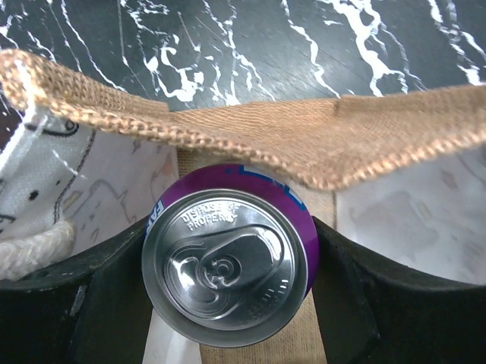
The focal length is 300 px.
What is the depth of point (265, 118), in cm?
21.2
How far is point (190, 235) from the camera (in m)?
0.10
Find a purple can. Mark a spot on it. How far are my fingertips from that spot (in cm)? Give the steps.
Where the fingertips would meet: pixel (233, 222), depth ≈ 14.9 cm
Purple can: pixel (230, 255), depth ≈ 9.9 cm
Ahead = object depth - fingertip depth = 9.9 - 14.9 = -5.0 cm
Right of the fingertips ≈ -0.1 cm
Down from the fingertips ≈ 0.5 cm
Distance = sqrt(ahead^2 + right^2 + down^2) = sqrt((-5.0)^2 + (-0.1)^2 + 0.5^2) = 5.0 cm
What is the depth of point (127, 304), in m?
0.10
